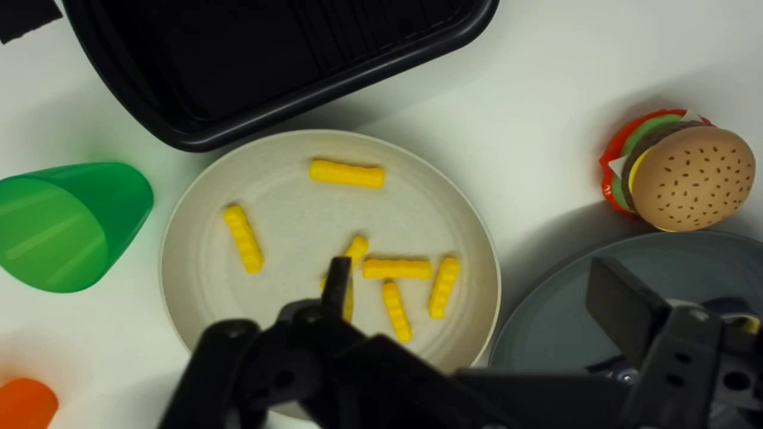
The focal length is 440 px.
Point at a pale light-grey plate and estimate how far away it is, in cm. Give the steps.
Location: (286, 220)
Edges: (166, 231), (496, 260)
Span in the image = sqrt((496 - 166)**2 + (260 - 231)**2) = 331 px
Real span ~ 24.0 cm
Depth = focal length * real span / span in the image = 440 * 24.0 / 331 = 31.9 cm
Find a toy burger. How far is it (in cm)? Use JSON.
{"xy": [691, 178], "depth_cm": 25.1}
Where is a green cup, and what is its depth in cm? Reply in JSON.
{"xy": [77, 226], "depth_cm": 31.7}
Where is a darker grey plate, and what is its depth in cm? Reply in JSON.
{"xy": [555, 327], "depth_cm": 36.1}
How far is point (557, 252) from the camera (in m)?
0.34
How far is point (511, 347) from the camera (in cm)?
36.1
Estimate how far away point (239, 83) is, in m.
0.30
